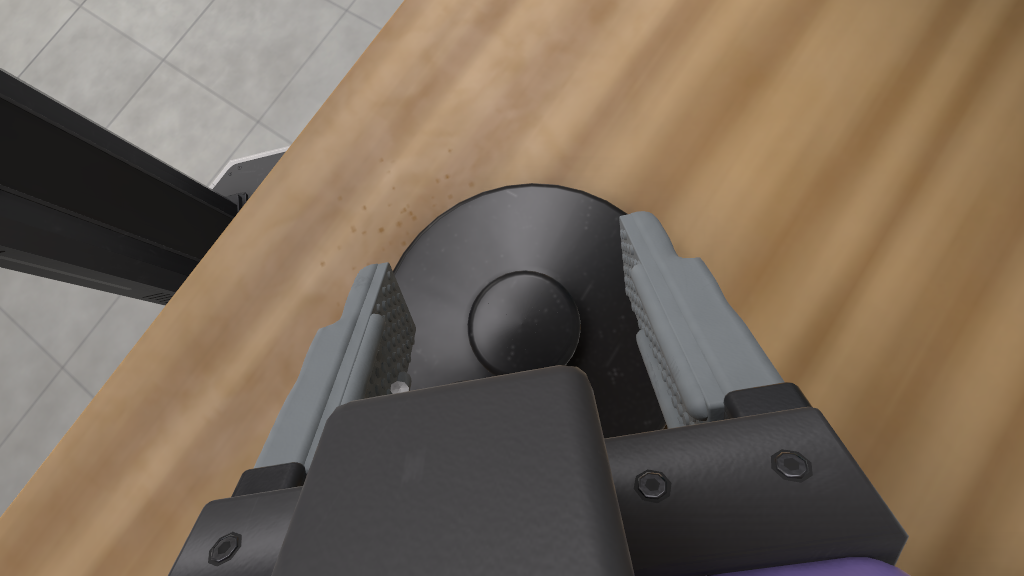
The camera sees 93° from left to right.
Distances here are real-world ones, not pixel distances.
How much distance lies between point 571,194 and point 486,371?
0.09 metres

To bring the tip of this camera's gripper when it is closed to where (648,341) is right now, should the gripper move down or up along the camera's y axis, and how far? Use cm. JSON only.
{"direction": "down", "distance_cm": 1.8}

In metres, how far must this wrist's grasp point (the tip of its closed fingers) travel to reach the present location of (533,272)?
0.06

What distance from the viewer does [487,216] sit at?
24.1cm

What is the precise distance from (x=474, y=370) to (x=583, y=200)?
96mm

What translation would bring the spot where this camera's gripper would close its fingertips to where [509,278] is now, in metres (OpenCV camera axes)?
(-0.001, 0.000, 0.060)

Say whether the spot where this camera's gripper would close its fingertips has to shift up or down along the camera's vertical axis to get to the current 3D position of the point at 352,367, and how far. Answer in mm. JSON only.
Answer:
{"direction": "down", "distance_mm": 23}

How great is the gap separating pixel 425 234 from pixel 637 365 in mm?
119

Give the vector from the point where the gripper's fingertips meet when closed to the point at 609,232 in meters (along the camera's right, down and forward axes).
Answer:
(0.046, -0.022, 0.073)

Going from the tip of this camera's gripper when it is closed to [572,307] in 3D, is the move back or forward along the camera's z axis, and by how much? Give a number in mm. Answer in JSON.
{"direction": "forward", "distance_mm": 54}

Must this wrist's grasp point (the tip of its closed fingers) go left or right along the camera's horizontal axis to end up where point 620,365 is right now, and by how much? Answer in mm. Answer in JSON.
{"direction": "right", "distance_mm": 48}

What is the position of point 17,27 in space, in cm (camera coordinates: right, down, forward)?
(-156.0, -82.2, 155.1)

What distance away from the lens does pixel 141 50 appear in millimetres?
1458

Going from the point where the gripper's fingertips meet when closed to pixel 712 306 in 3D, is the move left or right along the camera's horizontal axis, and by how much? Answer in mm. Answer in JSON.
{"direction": "right", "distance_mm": 43}

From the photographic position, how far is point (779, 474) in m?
0.06

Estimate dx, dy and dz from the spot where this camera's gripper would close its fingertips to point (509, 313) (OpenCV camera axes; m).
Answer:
(-0.001, 0.015, 0.056)

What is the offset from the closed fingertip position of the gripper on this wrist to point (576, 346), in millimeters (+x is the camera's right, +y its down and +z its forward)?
(28, 29, 53)

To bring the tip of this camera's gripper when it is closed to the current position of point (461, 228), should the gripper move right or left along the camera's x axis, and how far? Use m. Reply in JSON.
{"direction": "left", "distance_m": 0.024}

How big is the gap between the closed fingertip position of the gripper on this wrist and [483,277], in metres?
0.08

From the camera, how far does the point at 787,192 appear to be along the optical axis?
0.25 metres
